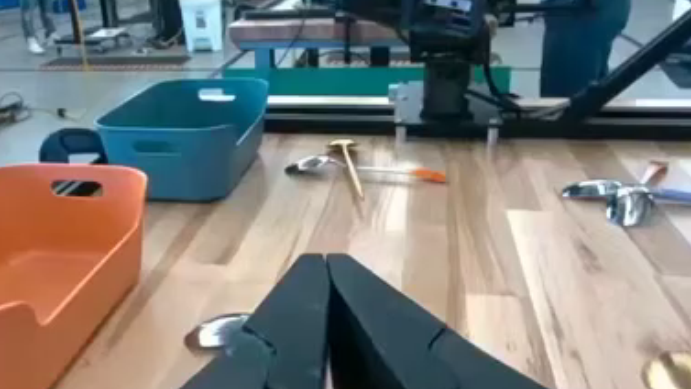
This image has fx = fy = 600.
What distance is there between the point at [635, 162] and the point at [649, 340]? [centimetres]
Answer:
32.5 centimetres
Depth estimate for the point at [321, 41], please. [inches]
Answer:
69.4 inches
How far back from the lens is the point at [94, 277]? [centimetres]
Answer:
35.0 centimetres
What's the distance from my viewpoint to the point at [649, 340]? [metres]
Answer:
0.387 metres
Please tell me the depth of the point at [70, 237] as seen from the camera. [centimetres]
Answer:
46.3 centimetres
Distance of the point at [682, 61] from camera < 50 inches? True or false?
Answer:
False
